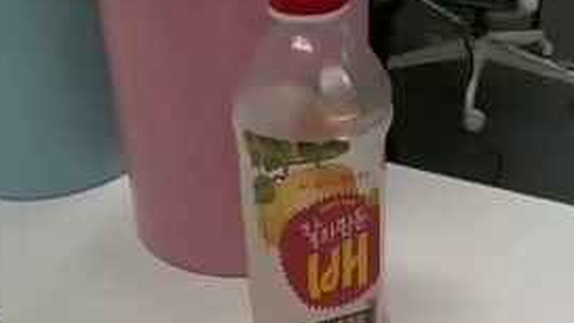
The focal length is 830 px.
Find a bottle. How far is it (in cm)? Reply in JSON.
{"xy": [311, 121], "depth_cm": 32.4}
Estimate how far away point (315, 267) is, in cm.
34.7
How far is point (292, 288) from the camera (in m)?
0.354
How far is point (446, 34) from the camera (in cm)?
292.8
